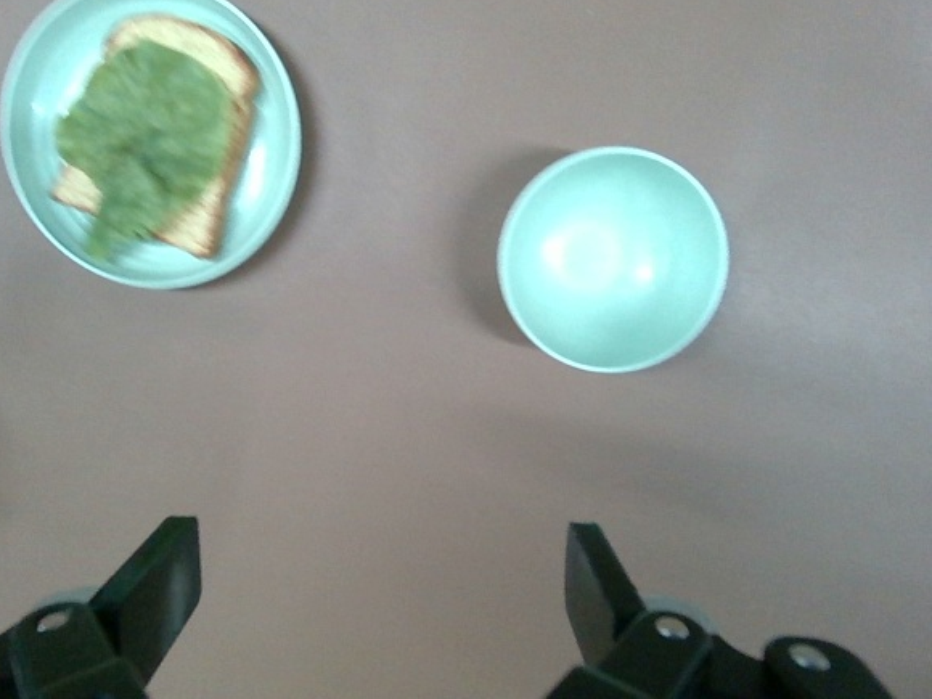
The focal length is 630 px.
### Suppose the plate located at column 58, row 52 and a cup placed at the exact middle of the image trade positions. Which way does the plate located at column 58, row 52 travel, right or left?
right

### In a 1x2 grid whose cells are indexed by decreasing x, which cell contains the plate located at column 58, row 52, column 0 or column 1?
column 1

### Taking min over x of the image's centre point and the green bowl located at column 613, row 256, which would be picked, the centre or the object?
the centre

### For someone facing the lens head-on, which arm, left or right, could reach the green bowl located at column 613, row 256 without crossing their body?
left

